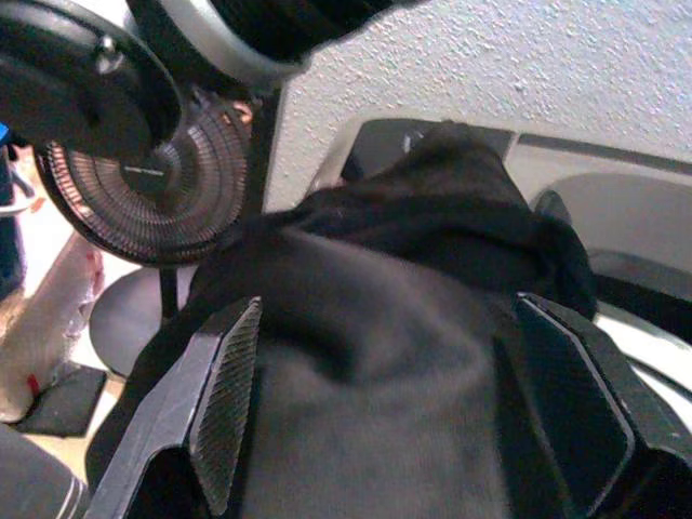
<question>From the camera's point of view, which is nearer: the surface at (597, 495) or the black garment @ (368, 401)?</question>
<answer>The surface at (597, 495), it seems.</answer>
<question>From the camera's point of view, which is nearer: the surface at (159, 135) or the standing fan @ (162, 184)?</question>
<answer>The surface at (159, 135), it seems.</answer>
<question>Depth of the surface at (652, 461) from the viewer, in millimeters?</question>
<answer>Roughly 65 millimeters.</answer>
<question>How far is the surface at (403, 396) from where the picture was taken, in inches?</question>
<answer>It's 4.2 inches away.</answer>
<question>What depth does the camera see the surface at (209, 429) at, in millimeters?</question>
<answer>I'd estimate 73 millimeters.</answer>
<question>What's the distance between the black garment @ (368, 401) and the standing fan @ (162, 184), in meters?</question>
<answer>The distance is about 0.700 meters.</answer>
